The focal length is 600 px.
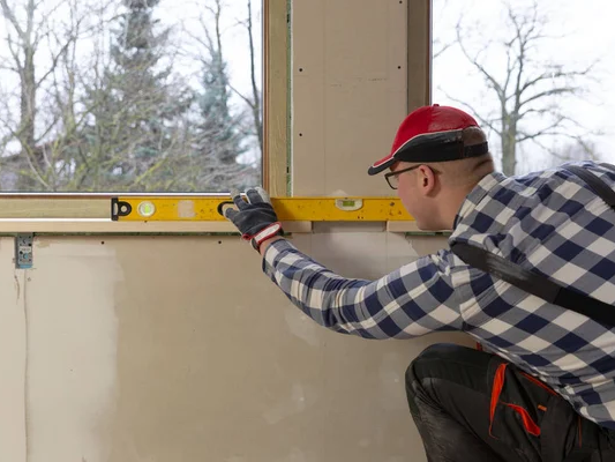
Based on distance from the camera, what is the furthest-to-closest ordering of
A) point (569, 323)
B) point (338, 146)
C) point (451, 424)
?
point (338, 146)
point (451, 424)
point (569, 323)

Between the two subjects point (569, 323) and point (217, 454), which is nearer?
point (569, 323)

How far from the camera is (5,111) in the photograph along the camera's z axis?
181 cm

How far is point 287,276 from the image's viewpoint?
4.58 ft

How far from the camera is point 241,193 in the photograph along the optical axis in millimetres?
1767

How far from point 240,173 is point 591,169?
39.3 inches

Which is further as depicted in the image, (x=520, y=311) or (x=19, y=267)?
(x=19, y=267)

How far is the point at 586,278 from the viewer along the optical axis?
1.06m

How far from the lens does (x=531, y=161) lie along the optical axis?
1911 mm

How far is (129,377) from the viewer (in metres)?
1.71

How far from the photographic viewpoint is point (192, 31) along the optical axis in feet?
5.96

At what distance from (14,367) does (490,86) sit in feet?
5.39

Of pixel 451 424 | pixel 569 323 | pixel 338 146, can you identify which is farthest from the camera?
pixel 338 146

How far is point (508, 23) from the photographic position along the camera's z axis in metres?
1.87

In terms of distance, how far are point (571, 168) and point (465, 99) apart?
2.43 ft

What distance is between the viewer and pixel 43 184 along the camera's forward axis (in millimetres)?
1819

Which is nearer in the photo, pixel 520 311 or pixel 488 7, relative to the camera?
pixel 520 311

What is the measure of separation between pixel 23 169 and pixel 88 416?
757 millimetres

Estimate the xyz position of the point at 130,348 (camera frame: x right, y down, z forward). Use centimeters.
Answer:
(-50, 33, 171)

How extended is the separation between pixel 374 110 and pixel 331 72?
0.16 metres

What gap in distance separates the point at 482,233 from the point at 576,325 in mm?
228

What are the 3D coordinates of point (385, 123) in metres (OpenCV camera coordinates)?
(0.22, -0.31, 1.70)

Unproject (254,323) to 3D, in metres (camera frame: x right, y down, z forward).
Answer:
(-0.15, 0.27, 1.72)
